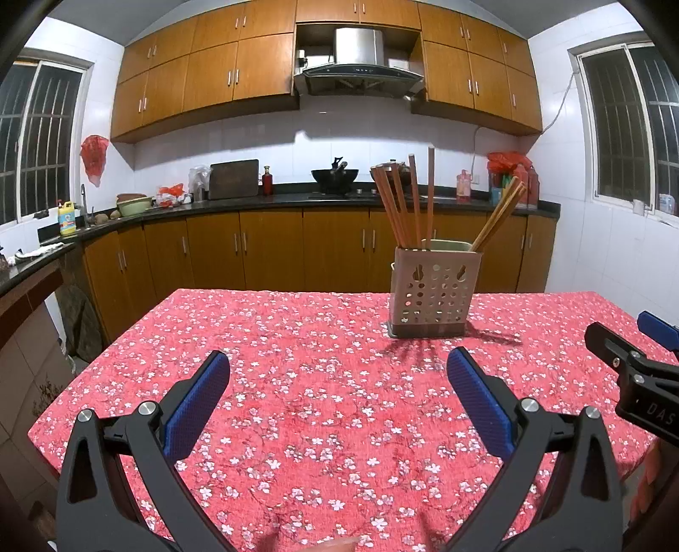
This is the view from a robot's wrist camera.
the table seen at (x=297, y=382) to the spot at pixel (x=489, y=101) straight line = 2.17 m
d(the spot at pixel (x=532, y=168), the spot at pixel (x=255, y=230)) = 2.25 m
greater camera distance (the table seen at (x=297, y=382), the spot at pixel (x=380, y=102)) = the spot at pixel (x=380, y=102)
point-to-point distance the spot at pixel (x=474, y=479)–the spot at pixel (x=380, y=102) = 2.24 m
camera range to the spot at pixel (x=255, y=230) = 1.47 m
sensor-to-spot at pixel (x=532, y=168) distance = 1.64 m
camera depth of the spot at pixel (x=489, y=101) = 1.40 m
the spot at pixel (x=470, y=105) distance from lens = 1.42 m
